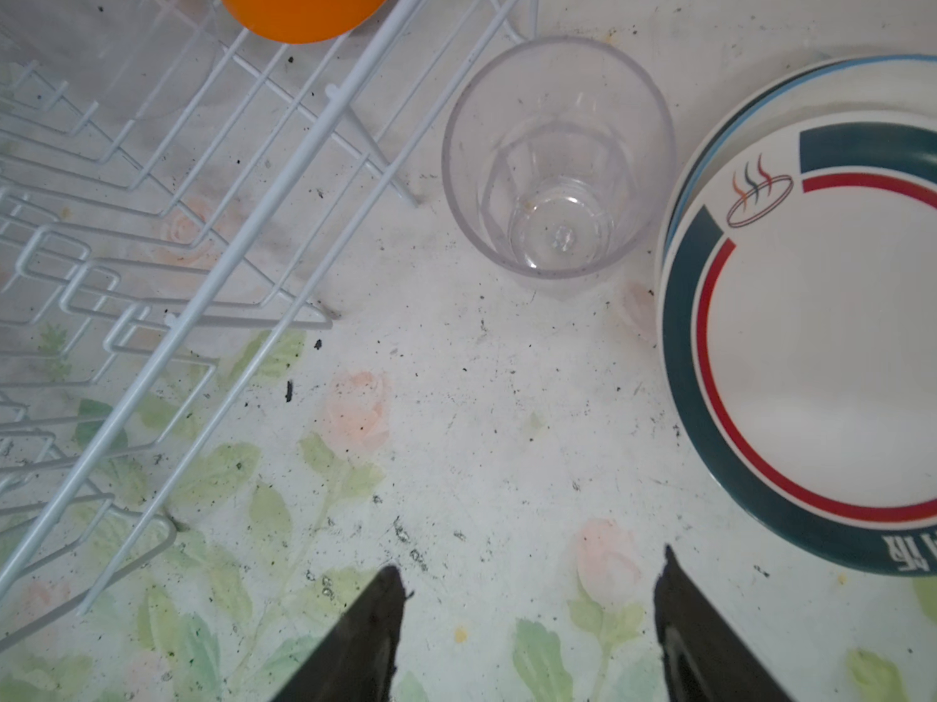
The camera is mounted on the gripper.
Prompt: Suppose the picture is rotated 270 degrees counterclockwise. Is the teal-and-red-rimmed plate at [897, 300] then in the top or bottom half?
A: top
B: bottom
Response: B

Prompt: Should a person facing the camera turn right to look at the dish rack at [138, 242]?
A: no
B: yes
Response: B

